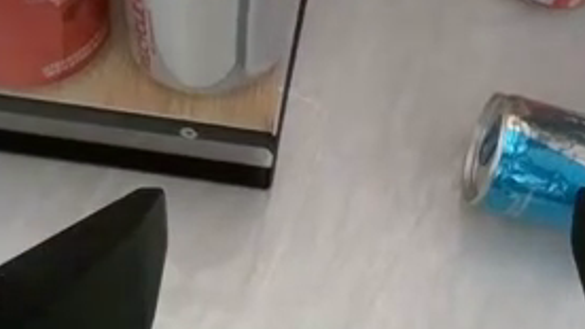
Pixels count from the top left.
As for the spot at (x=151, y=156) and the spot at (x=346, y=24), the farther away is the spot at (x=346, y=24).
In this image, the depth of the spot at (x=166, y=102) is roughly 0.27 m.
The distance from the spot at (x=166, y=102) to the spot at (x=81, y=20) is 0.05 m.
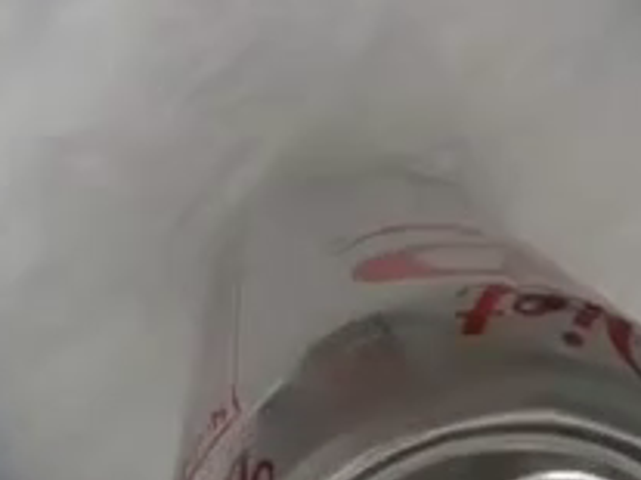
As for the spot at (x=466, y=444) and the spot at (x=605, y=137), the farther away is the spot at (x=605, y=137).
In this image, the depth of the spot at (x=190, y=103) is roughly 0.20 m.
The distance from the spot at (x=466, y=444) to the spot at (x=131, y=462) is 0.14 m.
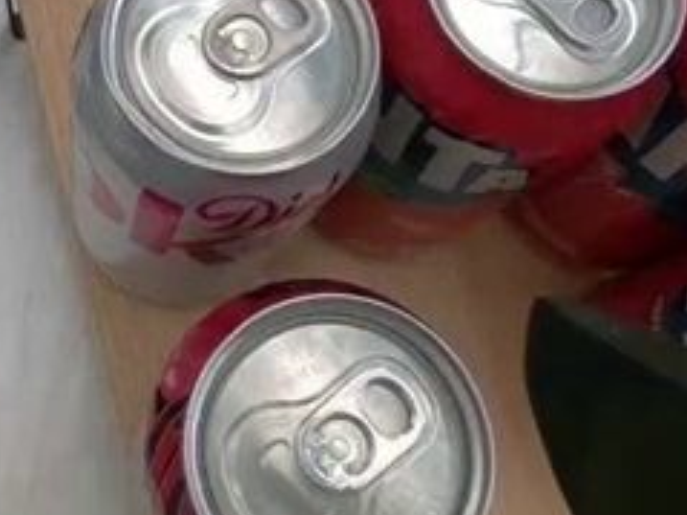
As for the spot at (x=231, y=81) and the spot at (x=389, y=168), the farther away is the spot at (x=389, y=168).
In this image, the depth of the spot at (x=435, y=58) is roughly 0.19 m.
The distance from the spot at (x=366, y=222) to the spot at (x=47, y=375) is 0.13 m.
